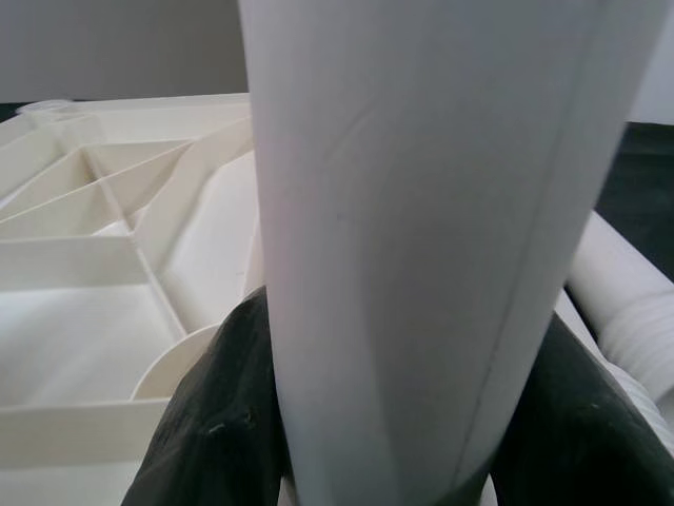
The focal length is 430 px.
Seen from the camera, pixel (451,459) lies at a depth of 5.7 centimeters.
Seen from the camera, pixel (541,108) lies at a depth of 4.8 centimeters.
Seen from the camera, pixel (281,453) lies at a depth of 6.4 centimeters.
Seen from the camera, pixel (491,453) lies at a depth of 6.1 centimeters.
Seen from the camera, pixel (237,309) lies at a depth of 7.2 centimeters.
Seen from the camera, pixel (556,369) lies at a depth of 5.8 centimeters.
